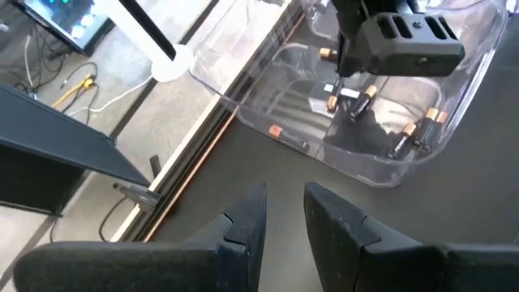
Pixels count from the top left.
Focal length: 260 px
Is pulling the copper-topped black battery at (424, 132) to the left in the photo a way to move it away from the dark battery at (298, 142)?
No.
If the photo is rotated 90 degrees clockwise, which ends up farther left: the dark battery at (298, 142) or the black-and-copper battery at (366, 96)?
The dark battery.
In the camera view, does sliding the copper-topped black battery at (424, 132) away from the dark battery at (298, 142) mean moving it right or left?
Right.
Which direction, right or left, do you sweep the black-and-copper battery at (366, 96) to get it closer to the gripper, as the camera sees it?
Left.
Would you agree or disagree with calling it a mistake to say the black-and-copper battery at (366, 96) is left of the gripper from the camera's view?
Agree.
